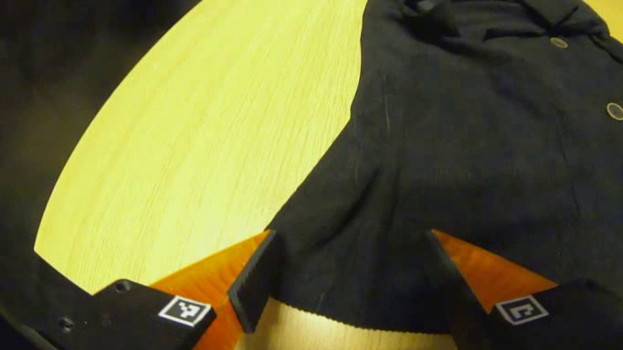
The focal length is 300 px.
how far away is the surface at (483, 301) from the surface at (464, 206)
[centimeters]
Approximately 7.5 centimeters
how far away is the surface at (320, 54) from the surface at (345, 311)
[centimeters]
Approximately 21.7 centimeters
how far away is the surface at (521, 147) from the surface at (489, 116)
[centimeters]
Approximately 3.5 centimeters
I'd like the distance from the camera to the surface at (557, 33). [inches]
Approximately 7.7 inches
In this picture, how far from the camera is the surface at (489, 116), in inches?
Approximately 6.6 inches
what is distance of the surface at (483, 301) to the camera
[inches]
Approximately 3.1 inches
